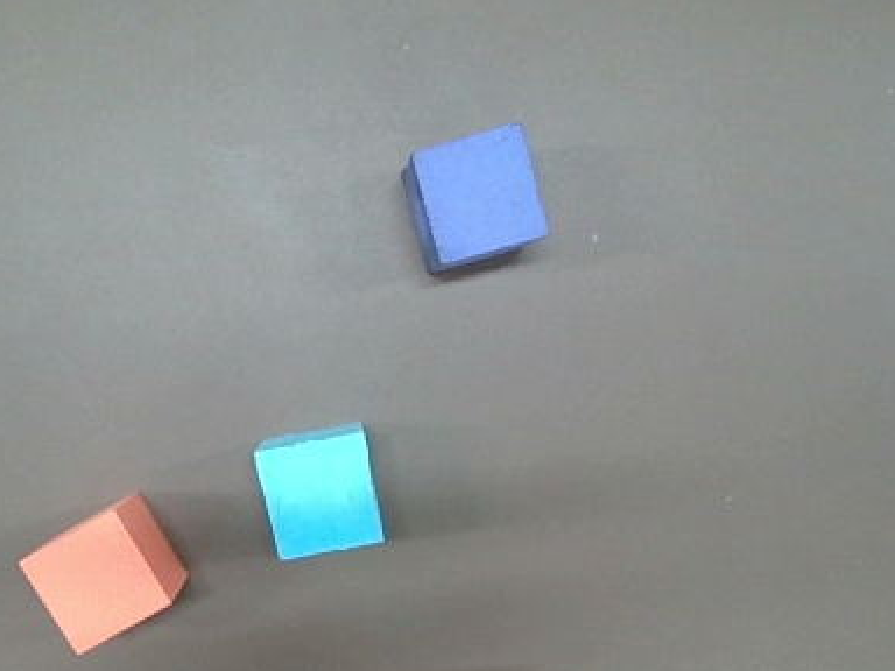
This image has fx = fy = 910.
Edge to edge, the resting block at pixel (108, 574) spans 0.076 m.
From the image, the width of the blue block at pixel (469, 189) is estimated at 0.064 m.
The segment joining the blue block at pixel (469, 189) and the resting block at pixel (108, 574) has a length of 0.277 m.
